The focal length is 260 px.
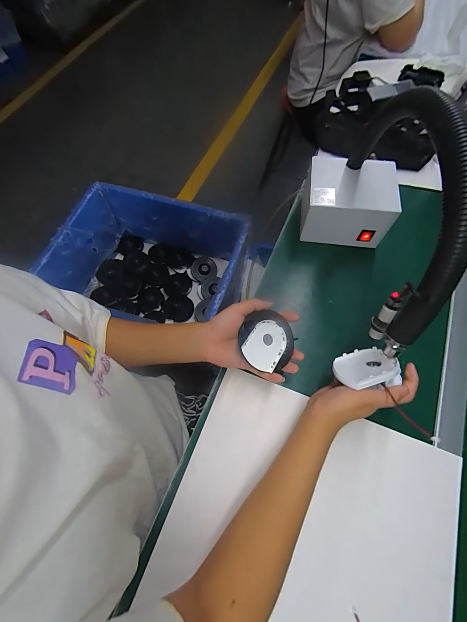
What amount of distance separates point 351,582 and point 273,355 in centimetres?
30.5

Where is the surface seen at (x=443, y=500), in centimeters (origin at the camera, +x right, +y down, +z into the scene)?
(29.6, 26.7, 37.2)

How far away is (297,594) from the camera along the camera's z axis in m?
0.347

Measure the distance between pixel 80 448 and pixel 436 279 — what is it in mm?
369

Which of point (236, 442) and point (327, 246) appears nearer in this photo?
point (236, 442)

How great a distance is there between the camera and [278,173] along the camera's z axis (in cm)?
142.4

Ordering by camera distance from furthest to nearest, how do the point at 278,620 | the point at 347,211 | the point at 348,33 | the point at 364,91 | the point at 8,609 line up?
the point at 348,33, the point at 364,91, the point at 347,211, the point at 278,620, the point at 8,609

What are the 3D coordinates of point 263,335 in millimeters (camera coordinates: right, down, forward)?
(46, 37, 407)

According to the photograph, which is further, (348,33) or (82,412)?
(348,33)

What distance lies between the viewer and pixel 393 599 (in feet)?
1.076

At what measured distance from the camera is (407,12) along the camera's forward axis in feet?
2.348

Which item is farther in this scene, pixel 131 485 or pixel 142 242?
pixel 142 242

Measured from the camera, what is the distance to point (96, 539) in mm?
243

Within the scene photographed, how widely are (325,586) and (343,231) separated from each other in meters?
0.553

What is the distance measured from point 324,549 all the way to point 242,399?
0.223m

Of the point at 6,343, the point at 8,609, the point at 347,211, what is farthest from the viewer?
the point at 347,211

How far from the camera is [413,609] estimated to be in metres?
0.319

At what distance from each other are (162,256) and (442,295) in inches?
35.74

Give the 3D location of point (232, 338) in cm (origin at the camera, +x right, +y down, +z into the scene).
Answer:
(-0.1, 4.1, 39.5)

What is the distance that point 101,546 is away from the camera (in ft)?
0.814

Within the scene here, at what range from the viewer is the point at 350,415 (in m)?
0.332

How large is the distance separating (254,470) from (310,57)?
128.8 cm

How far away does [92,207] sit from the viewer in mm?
876
